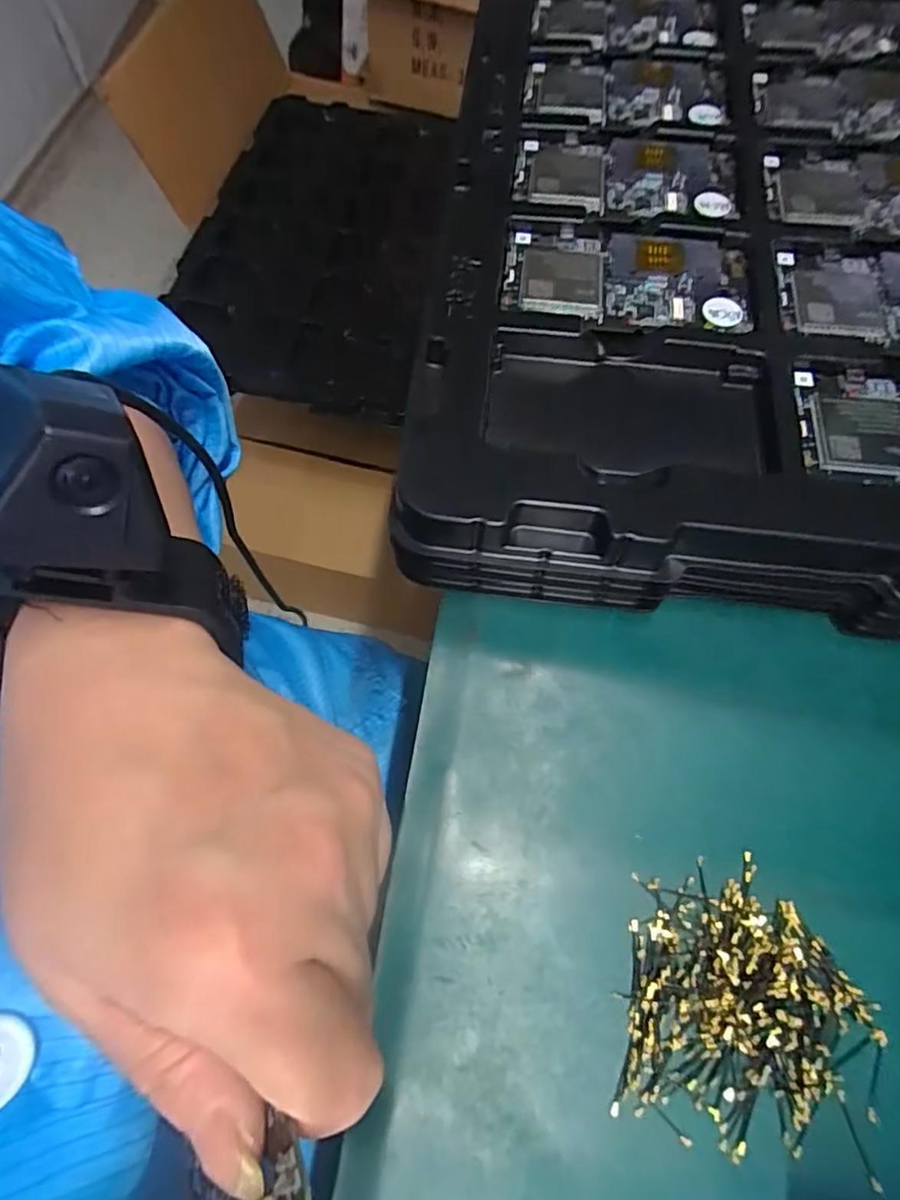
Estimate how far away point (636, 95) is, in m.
0.386
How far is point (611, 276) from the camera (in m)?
0.320
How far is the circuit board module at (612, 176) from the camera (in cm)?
35.9
